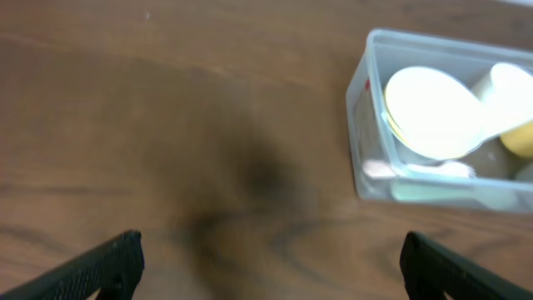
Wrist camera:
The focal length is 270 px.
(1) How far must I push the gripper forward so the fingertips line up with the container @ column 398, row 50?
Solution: Roughly 27.2 cm.
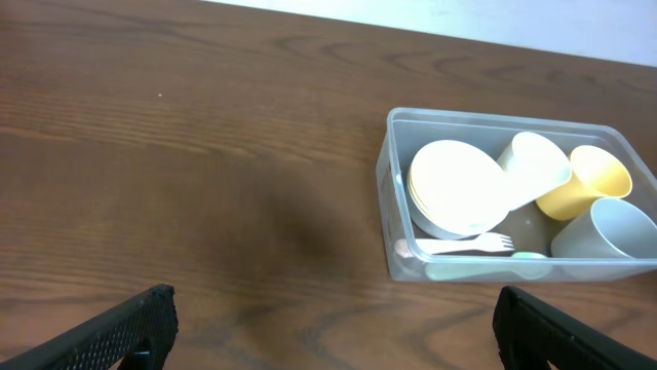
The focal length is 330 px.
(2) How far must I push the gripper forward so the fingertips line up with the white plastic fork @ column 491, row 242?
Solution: Roughly 26.9 cm.
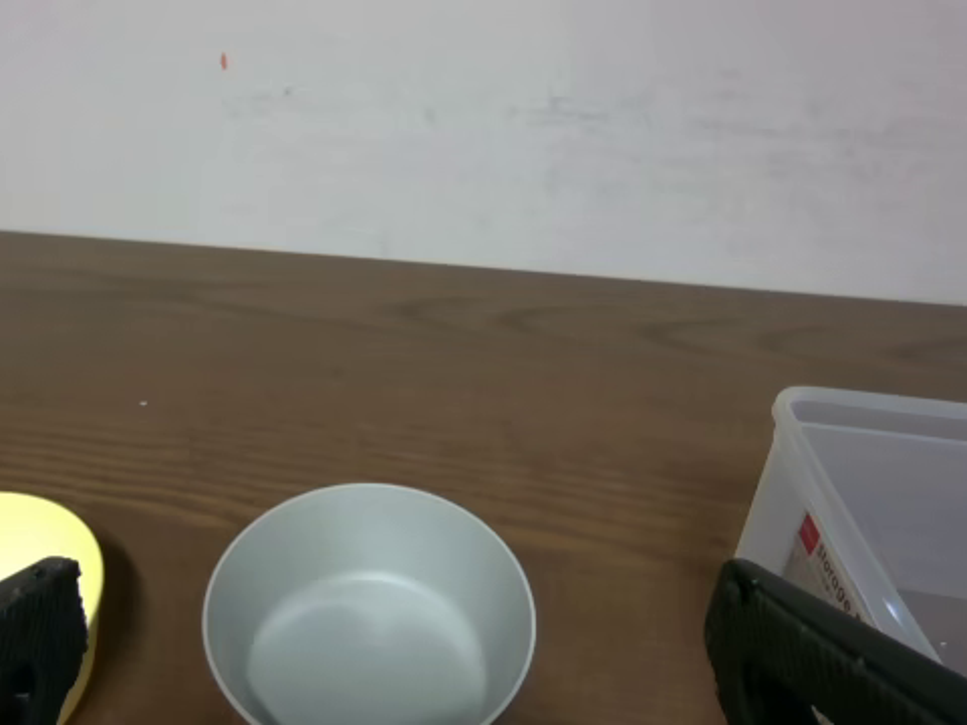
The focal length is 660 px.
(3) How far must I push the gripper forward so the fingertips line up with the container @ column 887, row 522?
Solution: Roughly 16.3 cm.
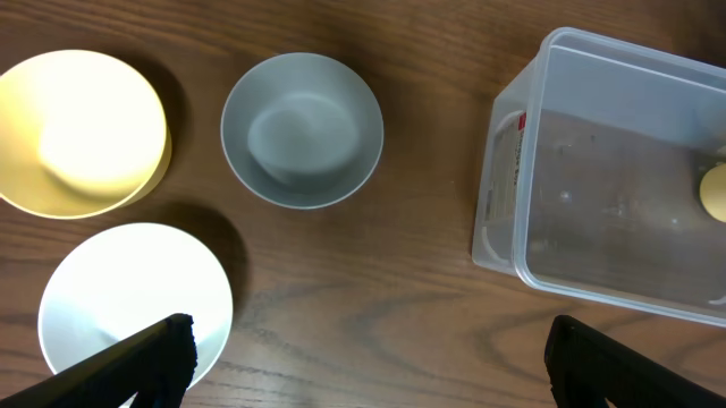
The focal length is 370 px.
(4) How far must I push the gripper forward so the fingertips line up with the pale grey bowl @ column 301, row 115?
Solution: Roughly 25.0 cm.
